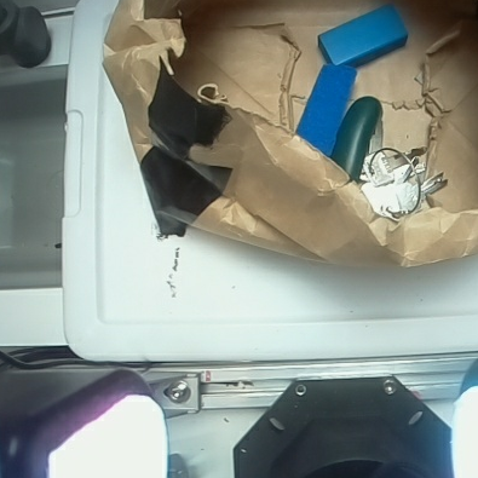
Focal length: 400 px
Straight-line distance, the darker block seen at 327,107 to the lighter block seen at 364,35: 6.6 centimeters.
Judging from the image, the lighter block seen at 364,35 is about 6.6 centimeters long.
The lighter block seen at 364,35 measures 3.5 centimeters across.
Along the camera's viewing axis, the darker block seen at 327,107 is 28.1 centimeters out.
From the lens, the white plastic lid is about 28.3 centimeters away.
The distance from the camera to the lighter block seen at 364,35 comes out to 29.1 centimeters.
